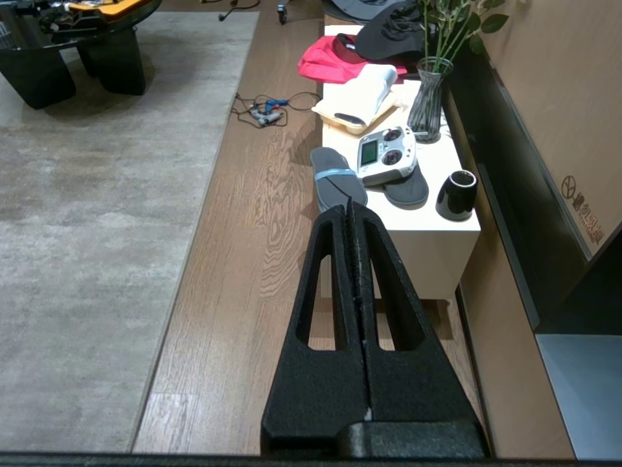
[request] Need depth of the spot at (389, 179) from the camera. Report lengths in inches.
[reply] Close to 41.7 inches.
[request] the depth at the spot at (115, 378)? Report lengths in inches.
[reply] Depth: 45.6 inches.
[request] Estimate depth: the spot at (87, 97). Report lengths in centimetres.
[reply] Somewhere near 214.2 centimetres.
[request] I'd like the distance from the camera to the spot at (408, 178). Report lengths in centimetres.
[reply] Roughly 106.2 centimetres from the viewpoint.
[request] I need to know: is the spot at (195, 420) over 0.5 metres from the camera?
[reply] Yes.
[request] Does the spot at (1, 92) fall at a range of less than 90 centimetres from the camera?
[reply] No.
